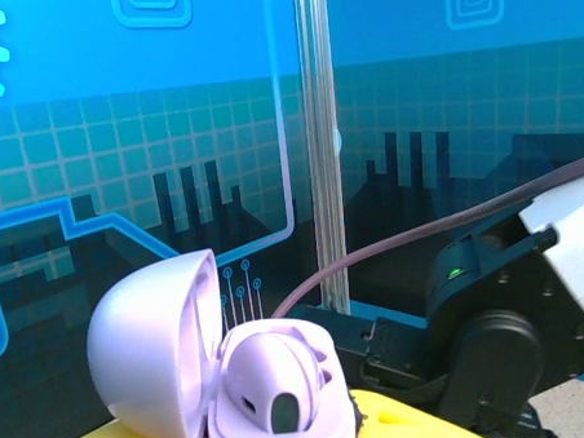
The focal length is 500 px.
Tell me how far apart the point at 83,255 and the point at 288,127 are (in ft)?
1.284

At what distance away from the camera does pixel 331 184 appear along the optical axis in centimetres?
87.4

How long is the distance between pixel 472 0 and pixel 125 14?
43.9 cm

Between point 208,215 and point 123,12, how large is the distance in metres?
0.285

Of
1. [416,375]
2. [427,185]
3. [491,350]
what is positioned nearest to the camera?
[491,350]

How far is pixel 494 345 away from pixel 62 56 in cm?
54.4

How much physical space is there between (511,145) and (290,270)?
398mm

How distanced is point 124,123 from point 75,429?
383 mm

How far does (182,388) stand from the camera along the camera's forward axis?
0.209 feet

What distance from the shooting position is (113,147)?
0.611 metres

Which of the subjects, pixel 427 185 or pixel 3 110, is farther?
pixel 427 185

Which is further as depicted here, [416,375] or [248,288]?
[248,288]

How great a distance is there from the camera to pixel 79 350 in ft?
1.962

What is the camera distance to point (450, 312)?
21.2 centimetres

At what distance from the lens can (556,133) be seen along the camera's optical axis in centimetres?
63.6

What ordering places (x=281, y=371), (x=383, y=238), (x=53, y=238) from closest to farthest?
1. (x=281, y=371)
2. (x=53, y=238)
3. (x=383, y=238)

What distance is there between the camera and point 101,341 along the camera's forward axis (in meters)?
0.062

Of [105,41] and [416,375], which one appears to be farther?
[105,41]

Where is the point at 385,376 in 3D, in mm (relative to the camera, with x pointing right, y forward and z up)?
(44, 233, -74)

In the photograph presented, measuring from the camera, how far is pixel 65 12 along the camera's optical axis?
0.556m

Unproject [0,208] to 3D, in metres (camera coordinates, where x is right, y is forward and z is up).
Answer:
(-0.309, 0.521, 0.011)

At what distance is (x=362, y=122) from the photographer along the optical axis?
821 millimetres

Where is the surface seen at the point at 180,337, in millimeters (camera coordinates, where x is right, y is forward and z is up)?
(-14, 62, -15)
